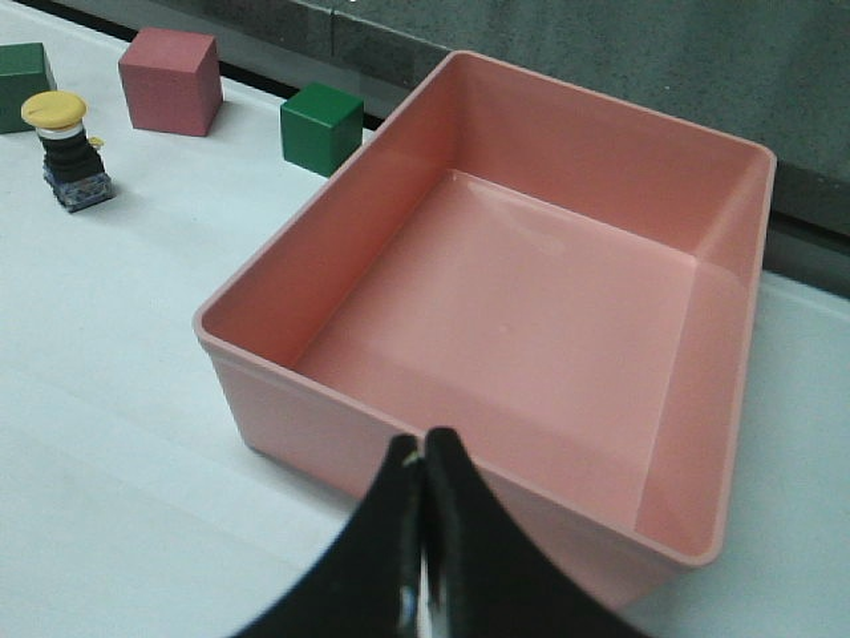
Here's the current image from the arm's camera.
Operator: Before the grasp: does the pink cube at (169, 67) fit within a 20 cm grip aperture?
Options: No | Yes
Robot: Yes
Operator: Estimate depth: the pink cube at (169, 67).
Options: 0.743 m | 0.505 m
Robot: 0.505 m
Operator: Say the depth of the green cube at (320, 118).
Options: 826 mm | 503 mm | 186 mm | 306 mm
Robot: 503 mm
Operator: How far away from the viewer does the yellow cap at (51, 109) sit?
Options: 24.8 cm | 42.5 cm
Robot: 42.5 cm
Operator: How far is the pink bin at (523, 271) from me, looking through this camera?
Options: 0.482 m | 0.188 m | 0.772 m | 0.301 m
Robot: 0.482 m
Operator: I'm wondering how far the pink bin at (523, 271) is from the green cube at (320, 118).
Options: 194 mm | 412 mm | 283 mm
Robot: 194 mm
